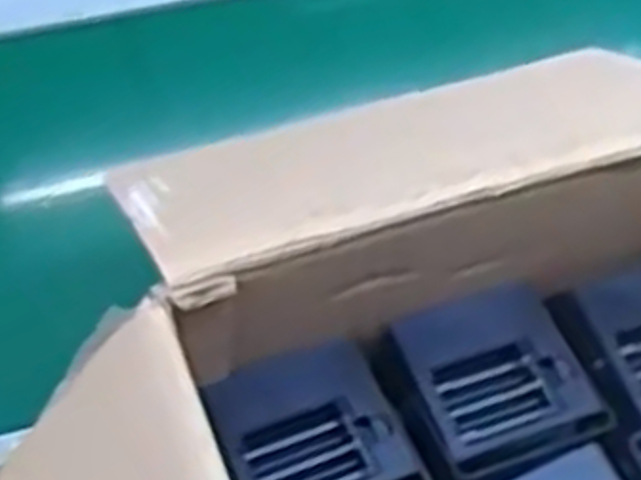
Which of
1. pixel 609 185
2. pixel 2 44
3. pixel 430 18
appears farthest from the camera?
pixel 430 18

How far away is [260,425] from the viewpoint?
2.158 feet

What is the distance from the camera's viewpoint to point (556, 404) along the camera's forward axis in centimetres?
67.7

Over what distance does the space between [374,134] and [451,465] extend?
0.180 metres

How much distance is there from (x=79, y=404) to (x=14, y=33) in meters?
0.451

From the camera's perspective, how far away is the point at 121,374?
57.6 centimetres

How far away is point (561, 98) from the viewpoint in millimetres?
700

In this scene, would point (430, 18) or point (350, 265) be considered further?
point (430, 18)

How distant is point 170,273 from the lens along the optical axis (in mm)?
578

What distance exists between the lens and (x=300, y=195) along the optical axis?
64.6 centimetres

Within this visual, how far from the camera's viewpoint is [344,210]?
60.2cm

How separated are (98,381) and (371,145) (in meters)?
0.197

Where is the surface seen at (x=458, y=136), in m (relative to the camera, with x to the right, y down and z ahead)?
(0.070, -0.053, 0.664)

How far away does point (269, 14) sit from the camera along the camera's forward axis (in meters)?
1.033

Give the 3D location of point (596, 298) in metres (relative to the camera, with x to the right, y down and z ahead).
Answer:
(0.148, 0.031, 0.710)

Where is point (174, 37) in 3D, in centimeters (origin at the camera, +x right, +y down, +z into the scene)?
(-11.5, -16.0, 103.0)

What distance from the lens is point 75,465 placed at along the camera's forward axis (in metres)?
0.597

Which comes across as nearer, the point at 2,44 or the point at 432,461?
the point at 432,461

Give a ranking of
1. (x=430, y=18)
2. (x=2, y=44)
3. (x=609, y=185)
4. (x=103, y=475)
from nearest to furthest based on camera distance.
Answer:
(x=103, y=475) → (x=609, y=185) → (x=2, y=44) → (x=430, y=18)

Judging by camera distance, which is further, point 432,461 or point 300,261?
point 432,461

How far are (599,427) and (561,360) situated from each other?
0.040 m

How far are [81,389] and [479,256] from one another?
209mm

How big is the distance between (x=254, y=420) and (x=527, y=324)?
0.505 feet
